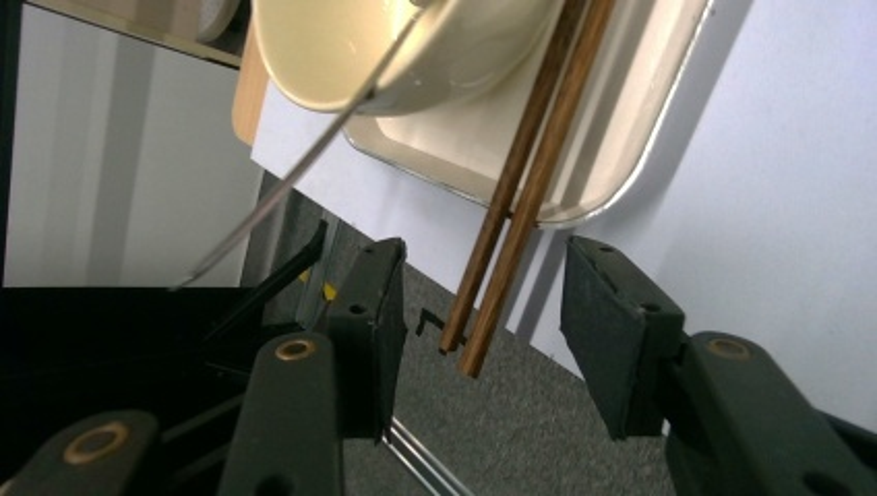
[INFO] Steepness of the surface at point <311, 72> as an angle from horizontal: 70°
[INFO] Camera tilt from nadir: 41°
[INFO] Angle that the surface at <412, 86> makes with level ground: 79°
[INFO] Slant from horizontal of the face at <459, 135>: 1°
